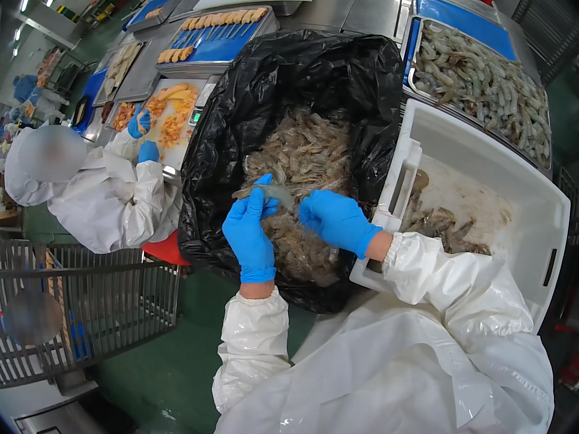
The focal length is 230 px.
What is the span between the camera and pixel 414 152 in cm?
40.3

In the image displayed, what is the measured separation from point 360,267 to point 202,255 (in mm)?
349

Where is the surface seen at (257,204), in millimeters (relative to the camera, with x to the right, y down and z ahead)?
(-46, -17, 328)

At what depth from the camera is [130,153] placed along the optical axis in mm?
738

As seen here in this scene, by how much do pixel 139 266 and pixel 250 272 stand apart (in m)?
1.079

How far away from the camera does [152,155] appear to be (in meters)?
0.673

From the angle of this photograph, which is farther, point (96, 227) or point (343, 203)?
point (96, 227)

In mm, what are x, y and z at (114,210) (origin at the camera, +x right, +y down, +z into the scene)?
(-502, -14, 522)

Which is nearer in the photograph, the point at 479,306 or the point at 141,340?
the point at 479,306

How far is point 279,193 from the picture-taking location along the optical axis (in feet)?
1.145

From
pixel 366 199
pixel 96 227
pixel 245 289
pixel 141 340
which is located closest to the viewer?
pixel 245 289

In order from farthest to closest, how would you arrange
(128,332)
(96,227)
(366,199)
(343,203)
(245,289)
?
(128,332), (96,227), (366,199), (343,203), (245,289)

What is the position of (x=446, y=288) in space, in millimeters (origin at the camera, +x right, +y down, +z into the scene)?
(224, 104, 262)

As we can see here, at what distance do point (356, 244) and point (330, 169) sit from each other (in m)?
0.211

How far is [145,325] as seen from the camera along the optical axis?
1104mm

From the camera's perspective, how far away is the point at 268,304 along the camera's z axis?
0.326 metres

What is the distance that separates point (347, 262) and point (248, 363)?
0.248 meters

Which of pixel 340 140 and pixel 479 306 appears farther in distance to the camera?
pixel 340 140

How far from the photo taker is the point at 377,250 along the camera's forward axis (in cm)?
31.5

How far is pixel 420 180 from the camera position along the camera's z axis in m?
0.551

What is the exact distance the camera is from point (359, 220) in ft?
1.141

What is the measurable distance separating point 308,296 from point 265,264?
0.505 feet

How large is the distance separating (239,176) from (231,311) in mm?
363
